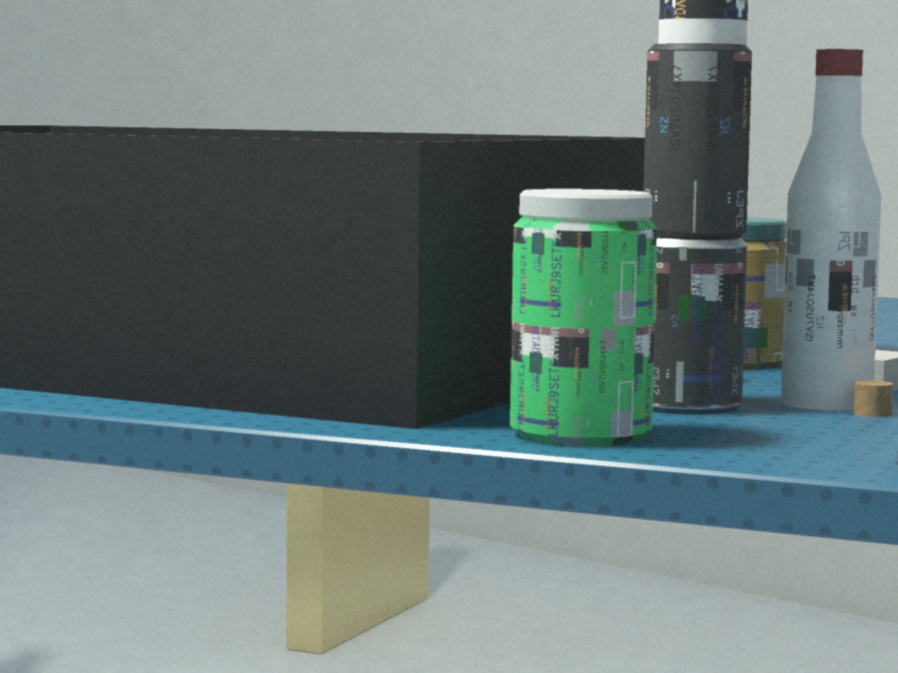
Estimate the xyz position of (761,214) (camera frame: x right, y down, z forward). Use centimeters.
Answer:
(62.6, -24.4, 395.7)

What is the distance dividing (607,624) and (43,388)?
8.510 feet

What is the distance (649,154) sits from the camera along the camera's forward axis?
1250 mm

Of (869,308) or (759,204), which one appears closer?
(869,308)

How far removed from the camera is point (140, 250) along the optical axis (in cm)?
125.6

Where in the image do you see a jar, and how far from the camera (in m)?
(583, 317), 1.109 m

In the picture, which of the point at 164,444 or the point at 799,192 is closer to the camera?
the point at 164,444

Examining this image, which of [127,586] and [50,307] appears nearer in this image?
[50,307]

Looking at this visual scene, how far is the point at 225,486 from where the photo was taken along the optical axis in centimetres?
510.4

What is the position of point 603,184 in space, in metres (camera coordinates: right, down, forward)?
(0.109, -0.107, 1.398)

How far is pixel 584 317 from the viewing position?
3.638 feet

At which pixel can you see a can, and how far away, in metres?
(698, 139), 1.227 metres

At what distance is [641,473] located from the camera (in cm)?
106.6

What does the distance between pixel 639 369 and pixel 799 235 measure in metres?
0.206

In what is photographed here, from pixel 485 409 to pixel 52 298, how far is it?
29.3cm

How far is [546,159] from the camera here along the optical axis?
1311mm

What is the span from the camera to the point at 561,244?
1107mm

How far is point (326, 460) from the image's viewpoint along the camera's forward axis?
1144mm

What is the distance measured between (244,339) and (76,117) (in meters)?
4.323
